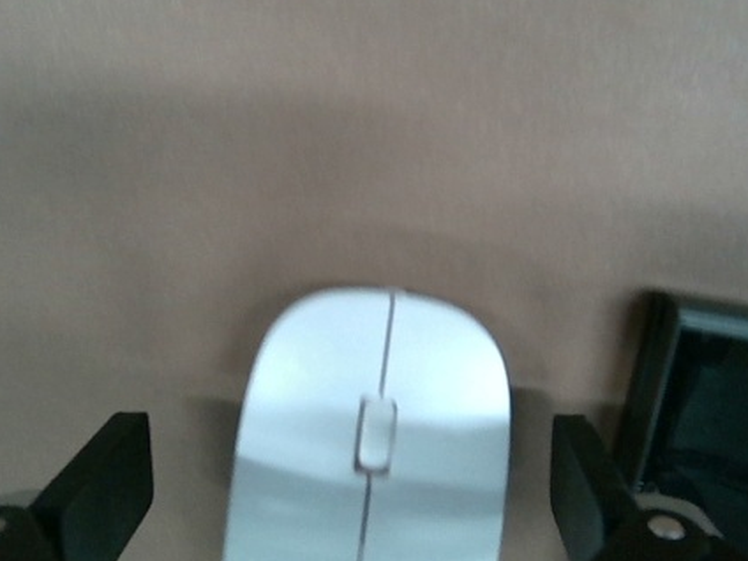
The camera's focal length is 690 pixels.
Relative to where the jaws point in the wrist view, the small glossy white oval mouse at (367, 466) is 15 mm up.
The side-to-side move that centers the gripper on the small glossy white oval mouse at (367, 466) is 5 mm right.
